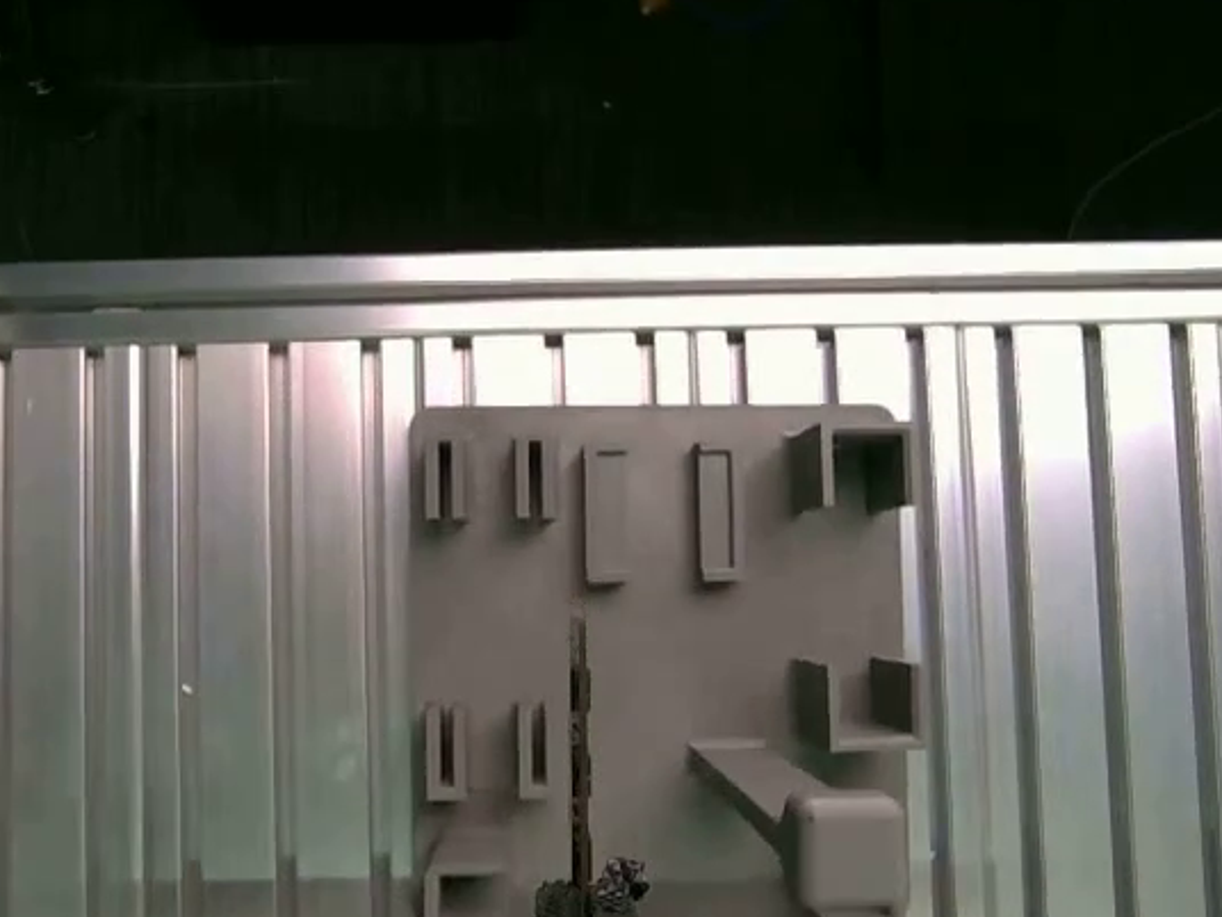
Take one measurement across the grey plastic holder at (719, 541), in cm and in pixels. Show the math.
True span ≈ 19.9 cm
Edges: (414, 678), (913, 666)
Span in the image = √((913 - 414)² + (678 - 666)²) = 499 px
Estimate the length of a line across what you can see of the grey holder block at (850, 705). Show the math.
True span ≈ 4.7 cm
Edges: (795, 707), (918, 703)
Span in the image = √((918 - 795)² + (707 - 703)²) = 123 px
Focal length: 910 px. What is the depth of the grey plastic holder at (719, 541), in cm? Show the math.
Distance from the camera = focal length · true span / span in the image = 910 · 19.9 / 499 = 36.3 cm
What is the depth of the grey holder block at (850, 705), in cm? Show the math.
Distance from the camera = focal length · true span / span in the image = 910 · 4.7 / 123 = 34.8 cm
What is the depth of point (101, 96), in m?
1.18
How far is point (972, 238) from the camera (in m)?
1.21
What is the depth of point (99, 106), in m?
1.18
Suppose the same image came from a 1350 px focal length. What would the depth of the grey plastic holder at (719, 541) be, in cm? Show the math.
Distance from the camera = focal length · true span / span in the image = 1350 · 19.9 / 499 = 53.8 cm
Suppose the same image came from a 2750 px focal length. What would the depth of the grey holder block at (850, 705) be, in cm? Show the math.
Distance from the camera = focal length · true span / span in the image = 2750 · 4.7 / 123 = 105.1 cm
